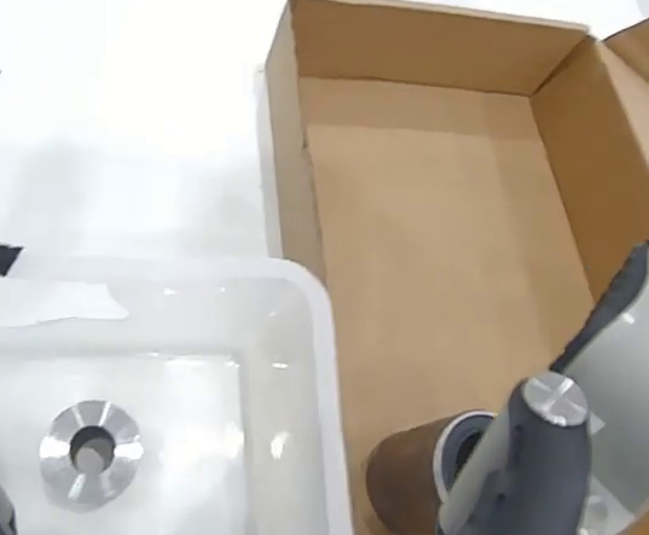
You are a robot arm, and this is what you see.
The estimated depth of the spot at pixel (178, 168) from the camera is 33.5 cm.
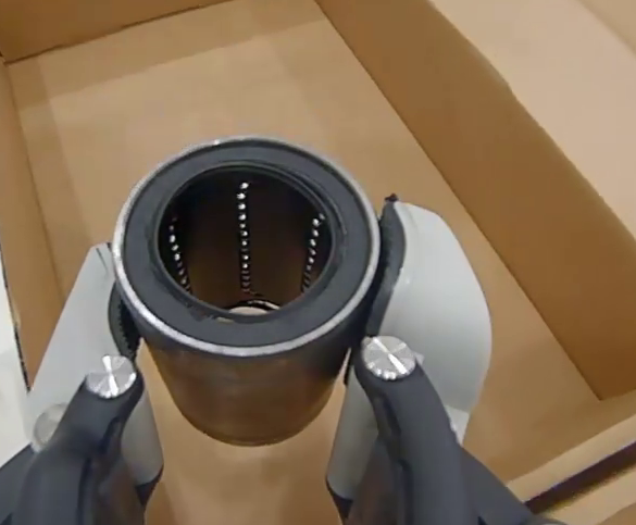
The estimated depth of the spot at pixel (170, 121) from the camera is 28.2 cm.
